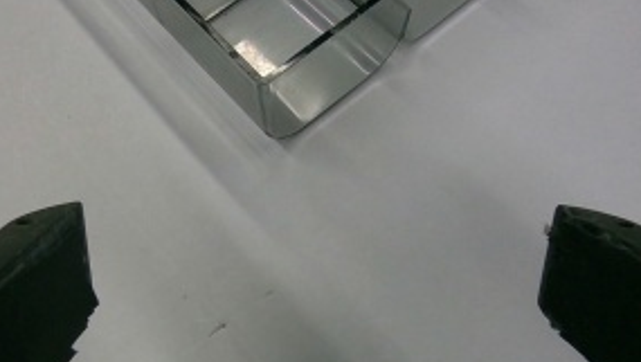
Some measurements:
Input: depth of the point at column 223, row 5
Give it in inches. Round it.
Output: approx. 8 inches
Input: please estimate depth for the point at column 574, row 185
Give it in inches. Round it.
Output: approx. 7 inches
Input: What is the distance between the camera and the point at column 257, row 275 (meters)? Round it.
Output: approx. 0.16 meters
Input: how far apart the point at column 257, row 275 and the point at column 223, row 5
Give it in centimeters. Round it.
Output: approx. 11 centimeters
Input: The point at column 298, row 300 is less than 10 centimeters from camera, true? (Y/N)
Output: N
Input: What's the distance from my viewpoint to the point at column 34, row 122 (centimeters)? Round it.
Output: approx. 17 centimeters
